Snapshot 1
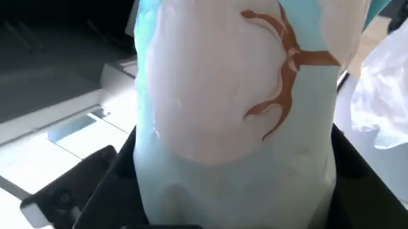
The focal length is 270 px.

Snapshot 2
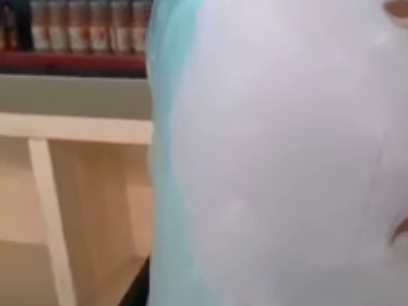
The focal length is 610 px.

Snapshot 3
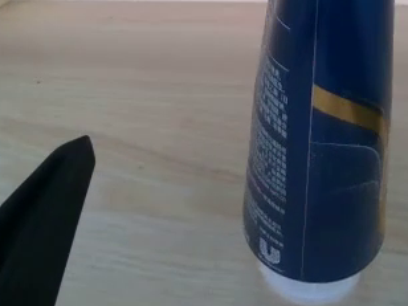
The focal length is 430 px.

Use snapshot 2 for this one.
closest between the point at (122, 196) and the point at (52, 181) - The point at (52, 181)
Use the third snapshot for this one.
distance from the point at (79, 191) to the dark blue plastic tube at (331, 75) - 2.7 in
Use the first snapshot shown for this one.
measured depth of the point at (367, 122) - 20.8 in
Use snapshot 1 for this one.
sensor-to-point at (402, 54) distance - 20.9 in
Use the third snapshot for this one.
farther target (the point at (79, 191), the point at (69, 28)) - The point at (69, 28)
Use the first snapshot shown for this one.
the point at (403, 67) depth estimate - 21.1 in
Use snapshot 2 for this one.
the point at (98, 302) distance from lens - 21.8 in
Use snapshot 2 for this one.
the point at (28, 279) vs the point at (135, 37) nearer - The point at (28, 279)
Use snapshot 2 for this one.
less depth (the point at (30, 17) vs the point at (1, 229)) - The point at (1, 229)
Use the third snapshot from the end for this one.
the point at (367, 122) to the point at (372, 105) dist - 1.5 in
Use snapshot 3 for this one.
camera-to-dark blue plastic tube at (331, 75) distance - 4.0 in
